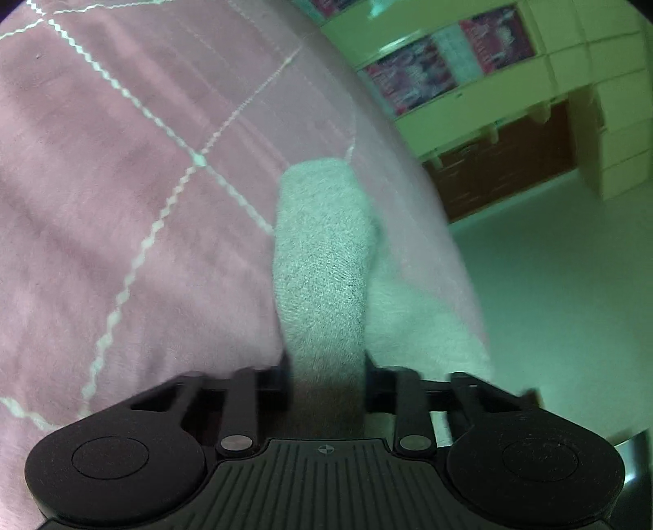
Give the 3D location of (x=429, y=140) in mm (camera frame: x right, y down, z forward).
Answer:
(701, -964, 1856)

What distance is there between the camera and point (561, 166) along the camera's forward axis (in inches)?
91.70

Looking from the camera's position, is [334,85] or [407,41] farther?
[407,41]

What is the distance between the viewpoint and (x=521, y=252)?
100.12 inches

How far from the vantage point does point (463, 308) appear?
670 millimetres

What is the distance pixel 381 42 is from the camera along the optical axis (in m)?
1.334

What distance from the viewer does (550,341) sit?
2071 millimetres

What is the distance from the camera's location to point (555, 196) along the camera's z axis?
2514 millimetres

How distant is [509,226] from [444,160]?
3.364 feet

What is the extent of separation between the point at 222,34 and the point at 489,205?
325.8cm

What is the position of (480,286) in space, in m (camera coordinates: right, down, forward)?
(1.470, 0.047, 2.672)

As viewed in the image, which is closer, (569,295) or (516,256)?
(569,295)

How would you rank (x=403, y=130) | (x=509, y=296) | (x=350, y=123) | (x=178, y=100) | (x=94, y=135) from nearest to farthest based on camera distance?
1. (x=94, y=135)
2. (x=178, y=100)
3. (x=350, y=123)
4. (x=403, y=130)
5. (x=509, y=296)

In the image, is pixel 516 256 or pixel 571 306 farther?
pixel 516 256

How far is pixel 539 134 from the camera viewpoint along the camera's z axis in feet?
6.864

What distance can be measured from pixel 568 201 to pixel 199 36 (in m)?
3.506

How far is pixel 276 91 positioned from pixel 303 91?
8.1 centimetres

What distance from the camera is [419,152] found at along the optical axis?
76.28 inches

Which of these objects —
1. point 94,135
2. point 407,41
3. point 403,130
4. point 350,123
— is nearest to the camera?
point 94,135

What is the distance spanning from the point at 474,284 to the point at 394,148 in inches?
93.74

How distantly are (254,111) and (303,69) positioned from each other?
0.236m

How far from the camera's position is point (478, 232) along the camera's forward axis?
294.9cm

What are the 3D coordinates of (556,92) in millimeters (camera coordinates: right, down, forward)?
(1608, -1329, 1373)
